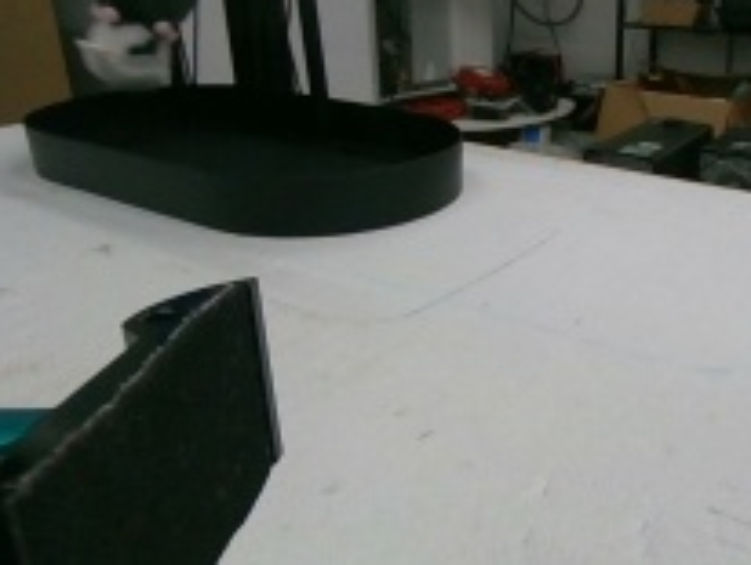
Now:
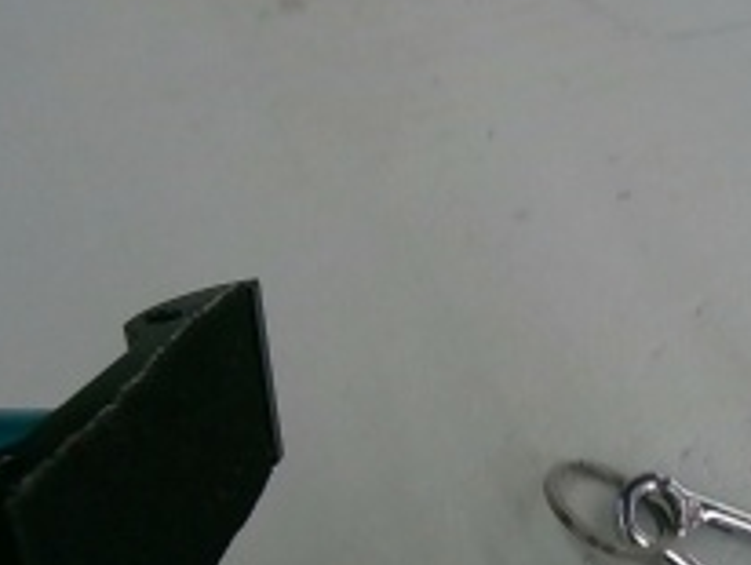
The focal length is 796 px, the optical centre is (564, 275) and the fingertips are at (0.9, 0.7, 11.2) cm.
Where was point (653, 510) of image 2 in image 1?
out of view
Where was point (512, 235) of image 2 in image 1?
[329, 508]
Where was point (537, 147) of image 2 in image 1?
[322, 432]
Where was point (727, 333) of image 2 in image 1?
[581, 494]
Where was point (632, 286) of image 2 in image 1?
[471, 497]
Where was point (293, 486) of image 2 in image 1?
out of view
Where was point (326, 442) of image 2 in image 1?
out of view
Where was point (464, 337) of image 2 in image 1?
out of view
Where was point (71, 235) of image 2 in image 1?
out of view
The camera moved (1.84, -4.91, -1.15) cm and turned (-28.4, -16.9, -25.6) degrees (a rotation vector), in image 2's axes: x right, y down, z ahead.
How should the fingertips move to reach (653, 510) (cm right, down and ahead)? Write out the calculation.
Match in image 1: out of view, so can't triangulate
Depth by eye ≈ 17.9 cm
Right of the camera = (x - centre x) * depth / focal length = (653 - 564) * 17.9 / 796 = 2.0 cm
Down from the camera = (y - centre y) * depth / focal length = (510 - 275) * 17.9 / 796 = 5.3 cm
From the fingertips = (right, down, depth) - fingertips = (2.0, 5.3, 17.9) - (0.9, 0.7, 11.2) = (1.1, 4.6, 6.7) cm
If I closed now, would that point be between the fingertips? no
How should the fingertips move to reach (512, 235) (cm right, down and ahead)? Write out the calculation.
Match in image 1: (329, 508)
Lens distortion: small
Without the rotation = (329, 508) rotated by (28.4, 16.9, 25.6) degrees = (581, 45)
Disparity in y = 45 - 235 = -190 px
Pixels from centre = 45 - 275 = -230 px
Depth = (focal length * move down - pixels from centre * move ahead) / disparity = (796 * (-4.91) - (-230) * (-1.15)) / (-190) = (-3908.36 - 264.5) / (-190) = -4172.86 / (-190) = 22.0 cm
Right of the camera = (x - centre x) * depth / focal length = (512 - 564) * 22.0 / 796 = -1.4 cm
Down from the camera = (y - centre y) * depth / focal length = (235 - 275) * 22.0 / 796 = -1.1 cm
From the fingertips = (right, down, depth) - fingertips = (-1.4, -1.1, 22.0) - (0.9, 0.7, 11.2) = (-2.3, -1.8, 10.8) cm
If I closed now, would that point be between the fingertips? no
